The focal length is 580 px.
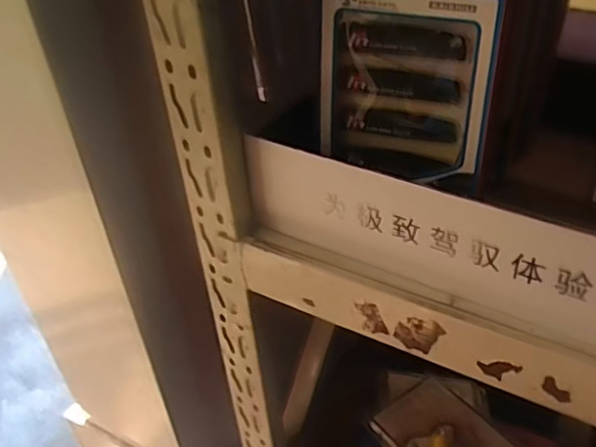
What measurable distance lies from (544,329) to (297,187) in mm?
204

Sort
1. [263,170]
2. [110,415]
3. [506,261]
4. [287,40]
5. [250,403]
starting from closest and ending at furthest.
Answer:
[506,261]
[263,170]
[287,40]
[250,403]
[110,415]

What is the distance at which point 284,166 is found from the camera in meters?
0.437

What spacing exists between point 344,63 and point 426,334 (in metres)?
0.205

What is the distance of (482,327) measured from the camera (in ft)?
1.232

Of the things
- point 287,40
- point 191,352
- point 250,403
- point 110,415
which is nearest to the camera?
point 287,40

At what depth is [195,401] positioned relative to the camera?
2.363ft

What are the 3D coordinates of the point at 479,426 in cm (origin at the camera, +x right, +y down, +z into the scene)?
(21.3, 23.9, 64.6)

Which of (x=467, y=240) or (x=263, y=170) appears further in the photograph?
(x=263, y=170)

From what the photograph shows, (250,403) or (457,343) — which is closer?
(457,343)

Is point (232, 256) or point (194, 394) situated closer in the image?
point (232, 256)

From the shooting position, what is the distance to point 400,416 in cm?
64.3

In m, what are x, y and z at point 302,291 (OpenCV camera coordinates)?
(0.006, 0.055, 0.459)

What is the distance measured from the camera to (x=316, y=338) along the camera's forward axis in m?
0.720

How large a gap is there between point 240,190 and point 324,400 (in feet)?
1.154

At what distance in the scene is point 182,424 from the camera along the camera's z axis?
0.719 metres

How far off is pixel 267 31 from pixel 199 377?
419mm

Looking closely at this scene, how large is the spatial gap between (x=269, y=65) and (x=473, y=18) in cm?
20.3

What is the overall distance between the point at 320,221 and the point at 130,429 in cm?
82.3

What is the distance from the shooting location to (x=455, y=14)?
0.372 meters

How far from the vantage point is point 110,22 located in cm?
47.2

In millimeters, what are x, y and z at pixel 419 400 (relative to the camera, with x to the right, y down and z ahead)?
(145, 210, 662)

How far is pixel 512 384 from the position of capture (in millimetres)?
374
